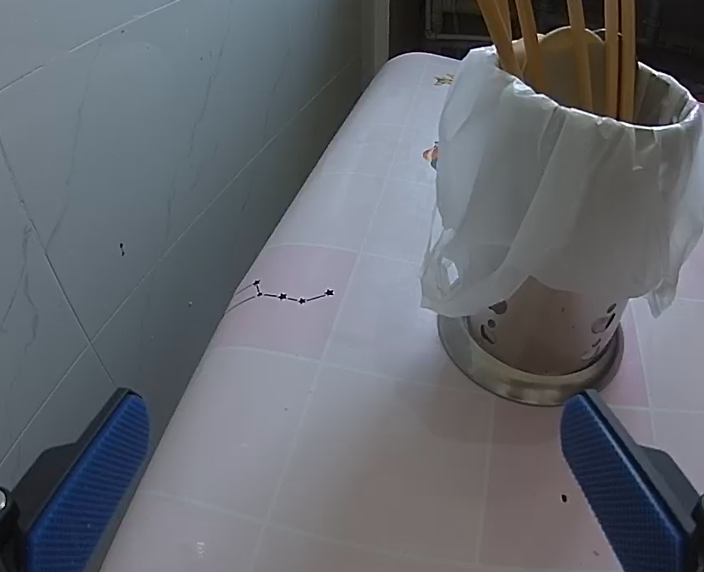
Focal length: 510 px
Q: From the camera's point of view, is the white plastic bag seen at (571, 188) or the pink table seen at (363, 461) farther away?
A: the pink table
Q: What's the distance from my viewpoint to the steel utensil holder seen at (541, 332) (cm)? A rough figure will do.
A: 25 centimetres
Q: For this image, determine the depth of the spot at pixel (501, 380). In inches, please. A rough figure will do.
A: 11 inches
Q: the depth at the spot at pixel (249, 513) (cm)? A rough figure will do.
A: 22 centimetres
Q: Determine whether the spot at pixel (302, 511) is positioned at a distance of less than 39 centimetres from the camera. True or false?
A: true
